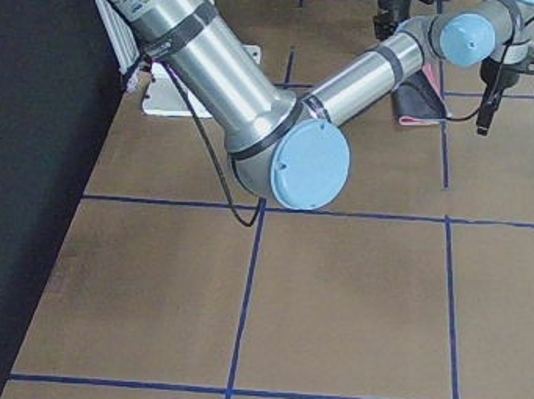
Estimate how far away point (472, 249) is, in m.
1.20
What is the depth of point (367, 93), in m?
0.94
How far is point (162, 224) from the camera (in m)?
1.23
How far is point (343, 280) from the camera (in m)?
1.15
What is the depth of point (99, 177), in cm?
130.5
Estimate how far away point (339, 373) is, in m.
1.04
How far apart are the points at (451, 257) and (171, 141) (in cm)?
70.8
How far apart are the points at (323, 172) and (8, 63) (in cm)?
74.0
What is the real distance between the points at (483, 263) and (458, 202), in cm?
15.9
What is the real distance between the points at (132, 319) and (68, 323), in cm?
12.0
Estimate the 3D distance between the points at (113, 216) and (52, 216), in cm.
20.5
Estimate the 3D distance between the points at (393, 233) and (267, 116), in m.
0.57
